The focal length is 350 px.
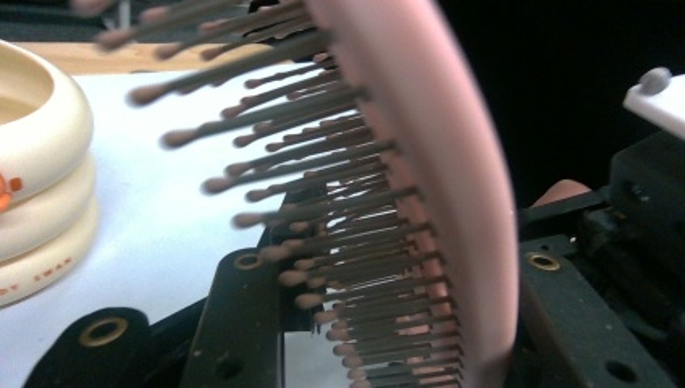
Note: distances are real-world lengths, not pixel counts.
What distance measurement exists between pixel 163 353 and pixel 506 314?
0.061 m

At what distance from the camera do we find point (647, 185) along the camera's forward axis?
119mm

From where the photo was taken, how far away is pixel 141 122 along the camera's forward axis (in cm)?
30.6

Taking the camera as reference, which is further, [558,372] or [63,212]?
[63,212]

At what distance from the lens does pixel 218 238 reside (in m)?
0.251

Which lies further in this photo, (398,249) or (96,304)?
(96,304)

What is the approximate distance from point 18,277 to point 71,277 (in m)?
0.033

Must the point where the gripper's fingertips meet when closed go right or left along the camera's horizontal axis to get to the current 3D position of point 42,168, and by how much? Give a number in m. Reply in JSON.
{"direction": "left", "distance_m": 0.130}

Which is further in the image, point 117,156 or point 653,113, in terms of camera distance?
point 117,156

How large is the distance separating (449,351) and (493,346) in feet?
0.037

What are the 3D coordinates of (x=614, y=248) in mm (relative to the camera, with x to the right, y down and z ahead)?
(101, 20, 128)

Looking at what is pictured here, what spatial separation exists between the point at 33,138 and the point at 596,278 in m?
0.214

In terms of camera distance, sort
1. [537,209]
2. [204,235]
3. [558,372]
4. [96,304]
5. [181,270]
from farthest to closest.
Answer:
[204,235] → [181,270] → [96,304] → [537,209] → [558,372]

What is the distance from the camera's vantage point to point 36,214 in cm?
15.0

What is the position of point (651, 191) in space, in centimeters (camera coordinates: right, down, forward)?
(10.6, -0.1, 11.8)

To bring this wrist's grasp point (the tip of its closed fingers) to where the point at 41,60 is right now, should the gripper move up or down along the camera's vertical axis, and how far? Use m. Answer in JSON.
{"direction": "up", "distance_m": 0.070}

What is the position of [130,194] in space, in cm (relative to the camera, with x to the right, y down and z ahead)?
(-15.0, 0.1, 24.8)

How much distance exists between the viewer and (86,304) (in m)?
0.186

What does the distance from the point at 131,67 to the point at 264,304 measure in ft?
1.416

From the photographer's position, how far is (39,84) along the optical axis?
16.9 centimetres

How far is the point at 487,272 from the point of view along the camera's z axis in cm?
5.7

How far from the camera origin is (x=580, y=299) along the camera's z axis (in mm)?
61

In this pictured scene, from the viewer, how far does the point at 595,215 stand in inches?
5.54

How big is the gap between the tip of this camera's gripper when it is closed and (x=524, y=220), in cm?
7.8

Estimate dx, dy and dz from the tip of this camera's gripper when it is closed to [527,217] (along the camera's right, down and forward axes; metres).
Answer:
(0.070, 0.004, 0.038)

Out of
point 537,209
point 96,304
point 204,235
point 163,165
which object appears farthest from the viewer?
point 163,165

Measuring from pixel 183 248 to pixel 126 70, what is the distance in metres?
0.265
